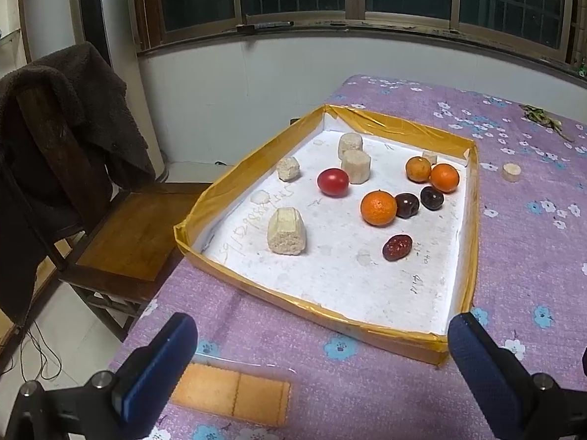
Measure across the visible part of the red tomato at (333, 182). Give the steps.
True span ≈ 3.3 cm
Edge pixels: (317, 182), (349, 182)
Span in pixels = 349 - 317 = 32 px
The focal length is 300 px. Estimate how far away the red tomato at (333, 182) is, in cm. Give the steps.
Distance from the camera = focal length × true span / span in pixels = 300 × 3.3 / 32 = 30.9 cm
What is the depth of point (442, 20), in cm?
112.7
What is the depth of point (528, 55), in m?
1.004
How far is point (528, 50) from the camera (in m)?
1.050
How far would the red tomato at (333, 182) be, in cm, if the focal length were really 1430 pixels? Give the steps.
Distance from the camera = focal length × true span / span in pixels = 1430 × 3.3 / 32 = 147.5 cm
